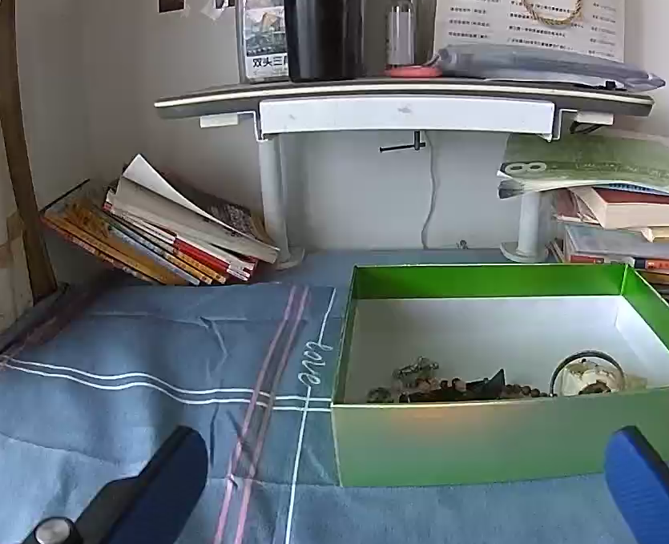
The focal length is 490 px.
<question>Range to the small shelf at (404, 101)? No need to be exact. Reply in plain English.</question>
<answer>Maybe 37 cm.</answer>
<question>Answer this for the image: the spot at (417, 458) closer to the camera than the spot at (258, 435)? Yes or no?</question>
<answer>yes</answer>
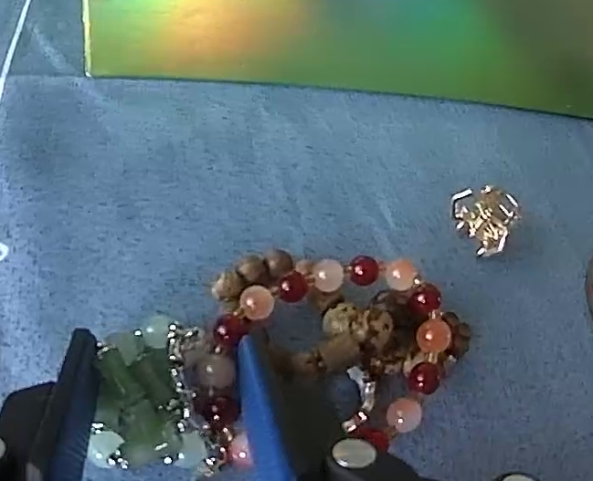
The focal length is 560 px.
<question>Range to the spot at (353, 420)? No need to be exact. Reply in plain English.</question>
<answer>Maybe 12 cm.</answer>
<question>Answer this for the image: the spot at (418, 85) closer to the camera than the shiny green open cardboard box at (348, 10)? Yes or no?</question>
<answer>no</answer>
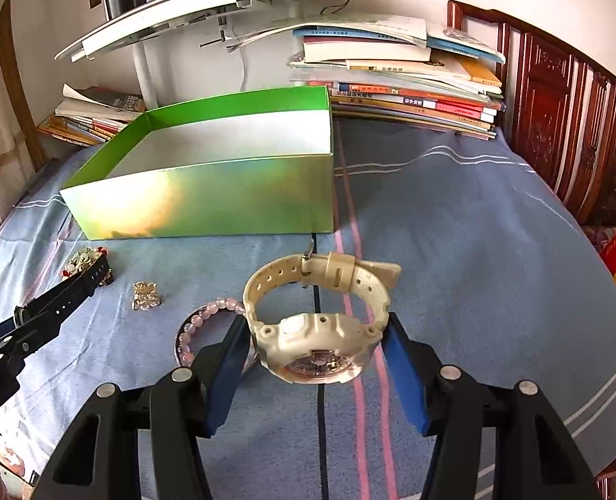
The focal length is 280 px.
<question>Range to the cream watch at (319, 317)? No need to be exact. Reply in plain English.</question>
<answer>Maybe 10 cm.</answer>
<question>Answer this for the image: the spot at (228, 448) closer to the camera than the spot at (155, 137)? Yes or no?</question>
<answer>yes</answer>
